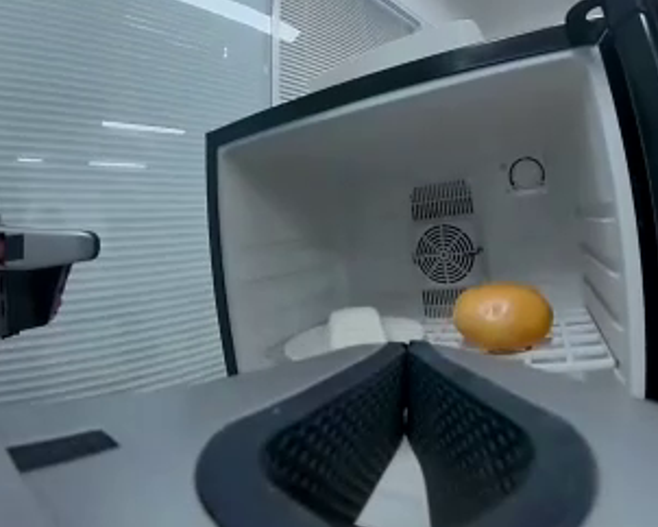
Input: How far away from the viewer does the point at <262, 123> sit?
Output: 32.0 cm
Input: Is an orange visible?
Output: Yes
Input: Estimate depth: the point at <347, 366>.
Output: 9.9 cm
